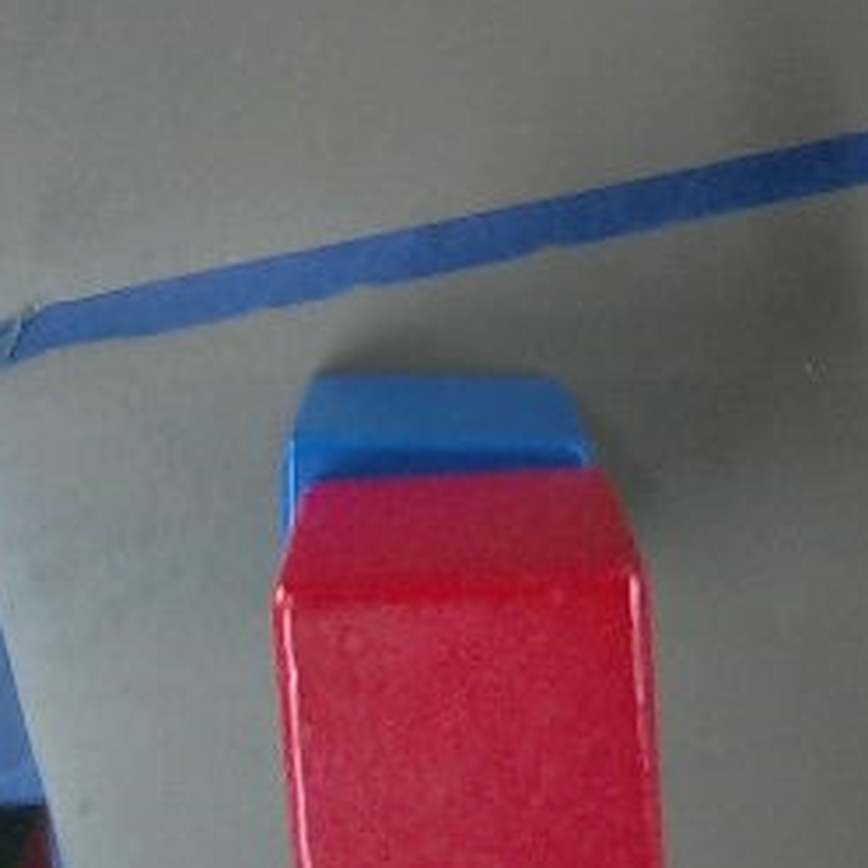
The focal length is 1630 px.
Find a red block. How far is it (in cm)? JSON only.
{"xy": [467, 698], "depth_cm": 21.5}
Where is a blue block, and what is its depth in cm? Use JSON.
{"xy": [365, 421], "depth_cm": 27.3}
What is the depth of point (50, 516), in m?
0.31
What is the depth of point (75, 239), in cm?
30.4
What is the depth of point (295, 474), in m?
0.26
